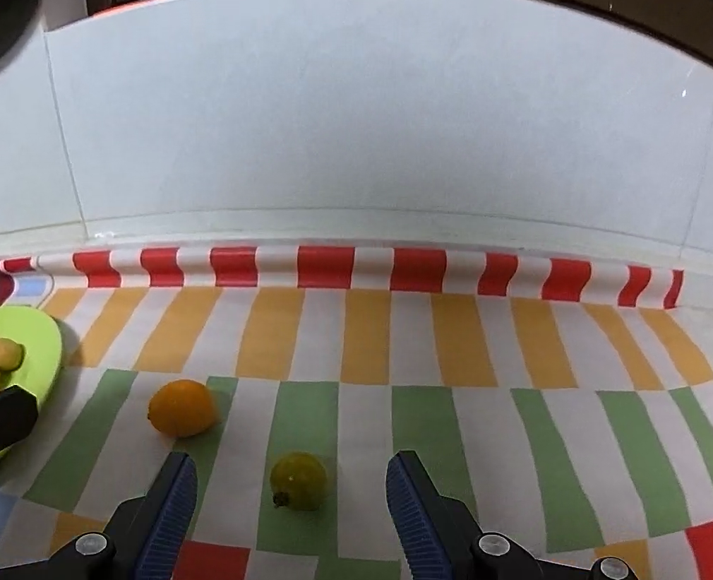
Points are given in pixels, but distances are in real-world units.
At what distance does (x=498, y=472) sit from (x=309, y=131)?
266mm

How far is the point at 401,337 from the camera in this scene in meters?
0.309

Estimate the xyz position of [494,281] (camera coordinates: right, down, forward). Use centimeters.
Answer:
(11.7, -0.9, 35.5)

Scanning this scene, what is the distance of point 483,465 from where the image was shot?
0.710ft

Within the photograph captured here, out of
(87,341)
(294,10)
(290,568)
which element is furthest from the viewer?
(87,341)

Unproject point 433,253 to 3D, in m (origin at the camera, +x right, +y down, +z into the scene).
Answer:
(0.061, -0.029, 0.341)

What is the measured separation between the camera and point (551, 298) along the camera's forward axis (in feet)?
1.180

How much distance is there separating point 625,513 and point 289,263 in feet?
0.979

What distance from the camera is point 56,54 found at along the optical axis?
26.2cm

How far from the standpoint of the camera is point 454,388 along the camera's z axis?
0.879 feet

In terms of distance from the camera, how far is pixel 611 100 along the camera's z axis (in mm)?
292

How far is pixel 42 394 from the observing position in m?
0.215

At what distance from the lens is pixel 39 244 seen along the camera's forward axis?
1.154 feet

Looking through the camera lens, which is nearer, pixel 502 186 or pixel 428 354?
pixel 428 354

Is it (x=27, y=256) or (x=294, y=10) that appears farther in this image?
(x=27, y=256)

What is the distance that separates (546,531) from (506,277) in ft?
0.706

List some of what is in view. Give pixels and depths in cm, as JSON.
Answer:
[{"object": "striped cloth", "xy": [426, 351], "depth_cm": 29.8}]

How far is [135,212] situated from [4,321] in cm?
15.6
